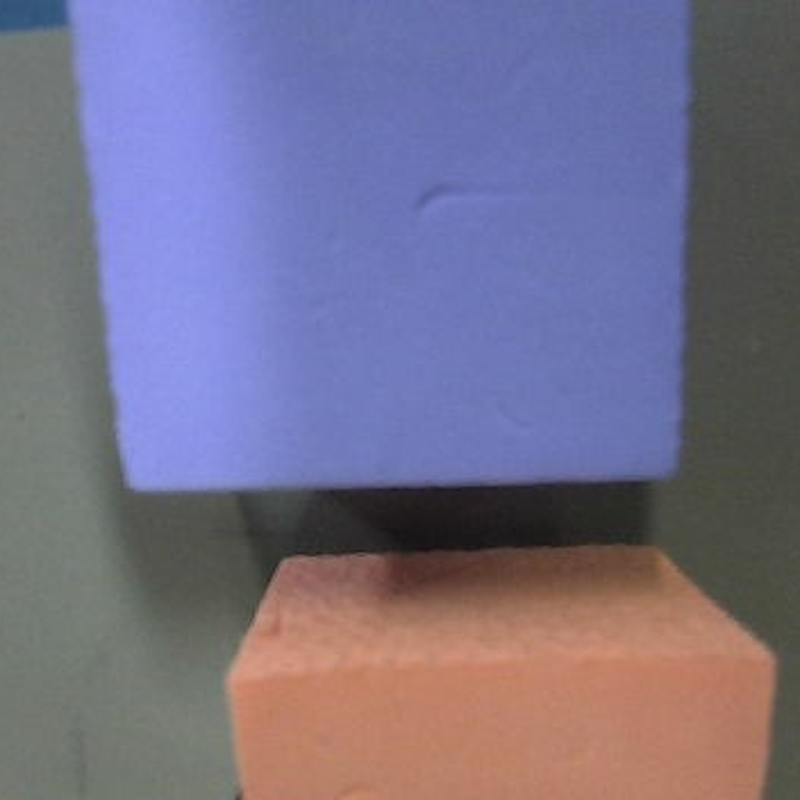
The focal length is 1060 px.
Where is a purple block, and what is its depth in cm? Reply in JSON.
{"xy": [392, 221], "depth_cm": 10.6}
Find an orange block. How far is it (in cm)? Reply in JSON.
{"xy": [503, 748], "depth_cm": 11.2}
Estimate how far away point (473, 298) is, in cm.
10.8
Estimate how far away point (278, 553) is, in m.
0.181
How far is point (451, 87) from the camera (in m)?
0.103
